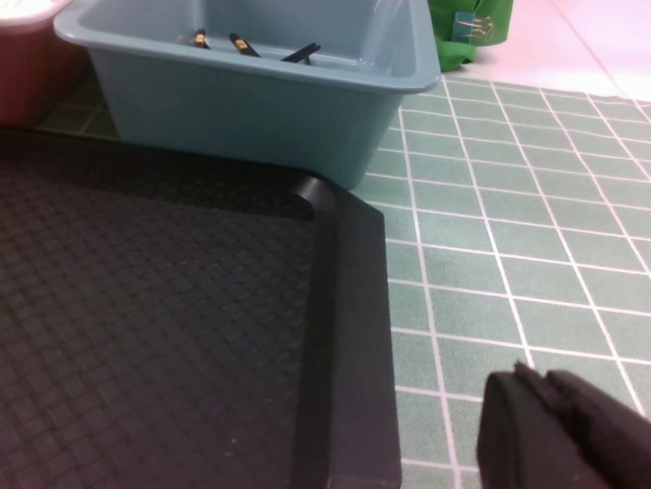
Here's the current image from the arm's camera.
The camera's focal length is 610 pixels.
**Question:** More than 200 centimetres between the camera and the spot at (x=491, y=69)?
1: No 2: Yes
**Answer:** 1

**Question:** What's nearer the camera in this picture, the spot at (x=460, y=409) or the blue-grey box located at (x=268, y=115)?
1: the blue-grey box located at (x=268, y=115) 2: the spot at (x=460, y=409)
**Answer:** 2

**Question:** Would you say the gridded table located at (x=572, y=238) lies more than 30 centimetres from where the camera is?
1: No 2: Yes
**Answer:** 2

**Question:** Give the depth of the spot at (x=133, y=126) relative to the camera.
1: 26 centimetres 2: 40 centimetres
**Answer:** 2

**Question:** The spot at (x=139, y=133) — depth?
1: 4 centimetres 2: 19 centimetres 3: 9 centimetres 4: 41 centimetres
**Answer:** 4

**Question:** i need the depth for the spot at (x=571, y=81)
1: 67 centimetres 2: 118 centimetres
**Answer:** 1

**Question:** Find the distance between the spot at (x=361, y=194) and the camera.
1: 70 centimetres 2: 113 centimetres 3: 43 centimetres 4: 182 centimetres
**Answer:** 3

